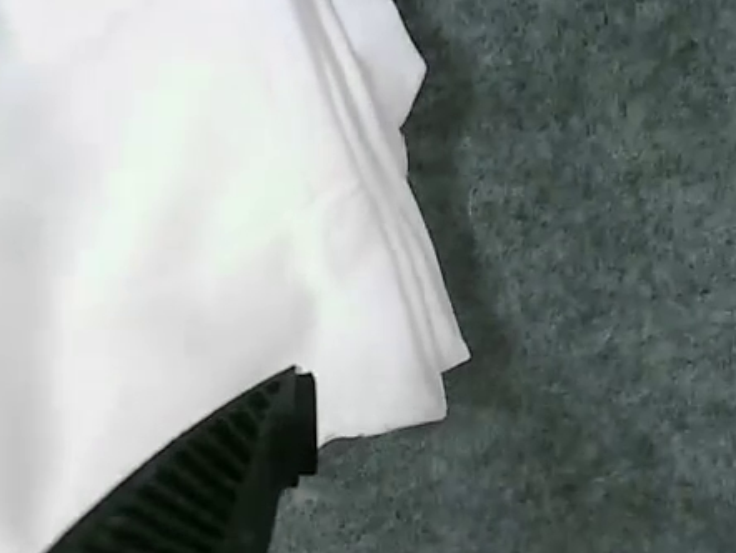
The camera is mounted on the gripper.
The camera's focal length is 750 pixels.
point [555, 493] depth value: 21.0 centimeters
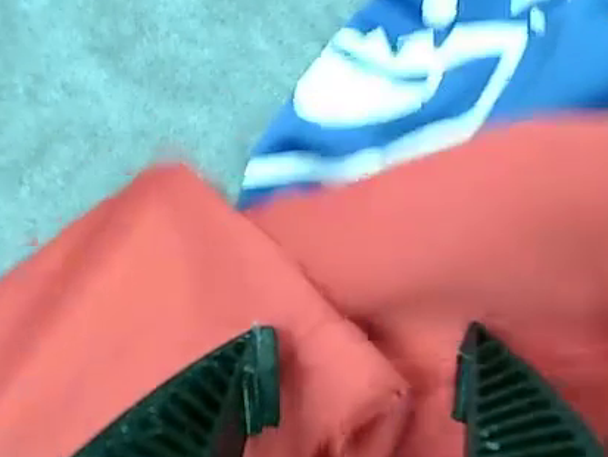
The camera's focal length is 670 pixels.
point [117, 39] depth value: 18.7 centimeters
